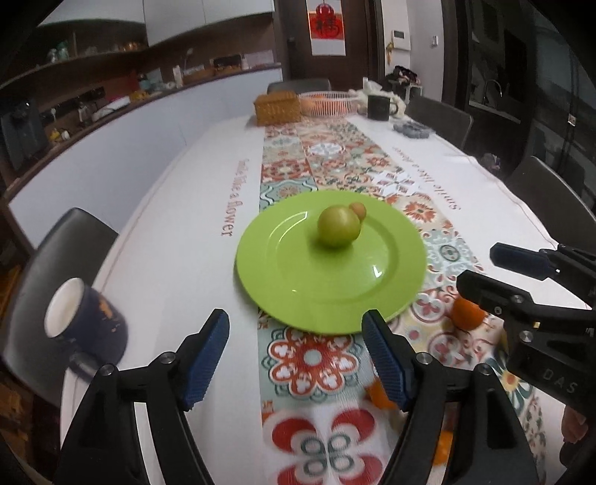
Prompt: how far away is the spot at (119, 276) from the camera in this shot
I need it in m. Reply in plain English.
Response: 0.280 m or so.

Prompt: Check which of the spot at (145, 309) and the spot at (408, 294) is farther from the camera. Reply in plain English.
Response: The spot at (145, 309) is further away.

Prompt: Identify whichever of the spot at (452, 166) and the spot at (324, 141) lies farther from the camera. Reply in plain English.
Response: The spot at (324, 141) is further.

Prompt: How far is the spot at (408, 294) away from the spot at (242, 434), in m? Reply in plain English.
Response: It comes to 0.196 m.

